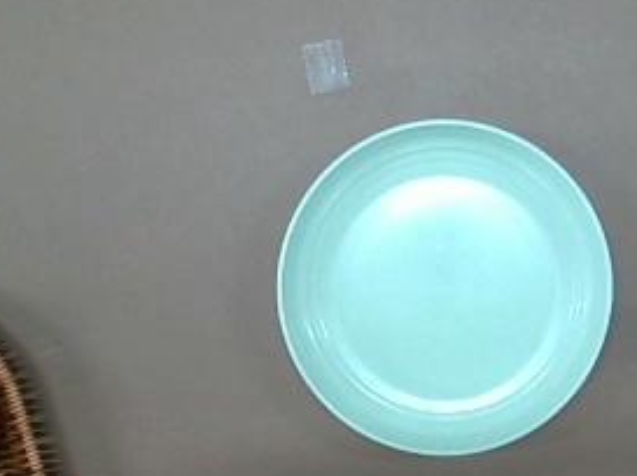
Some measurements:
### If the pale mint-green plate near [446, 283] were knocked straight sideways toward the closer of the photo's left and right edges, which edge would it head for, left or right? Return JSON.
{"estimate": "right"}

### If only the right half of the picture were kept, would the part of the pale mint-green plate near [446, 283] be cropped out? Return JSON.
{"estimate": "no"}

